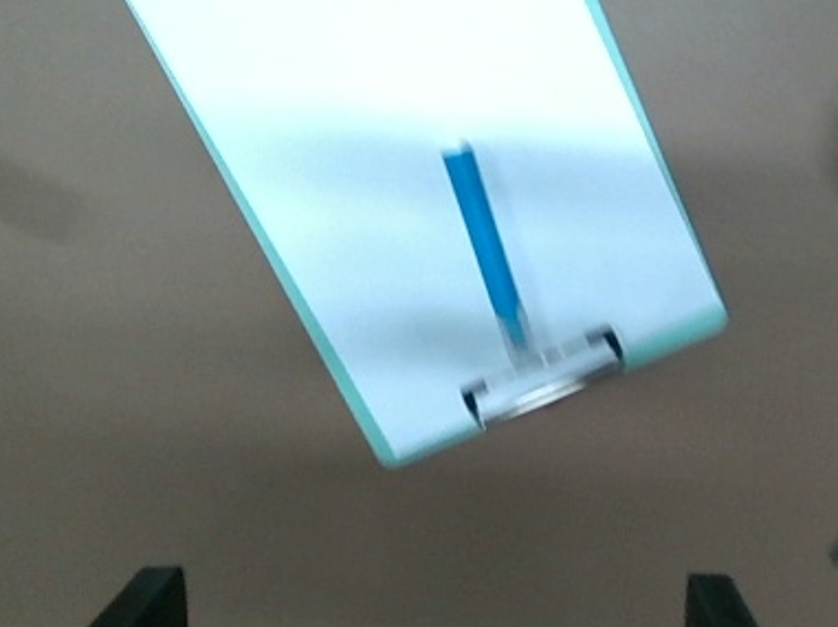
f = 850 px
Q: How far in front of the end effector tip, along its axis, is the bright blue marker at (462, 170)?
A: About 0.301 m, forward only.
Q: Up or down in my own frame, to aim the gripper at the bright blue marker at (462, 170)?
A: It's up.
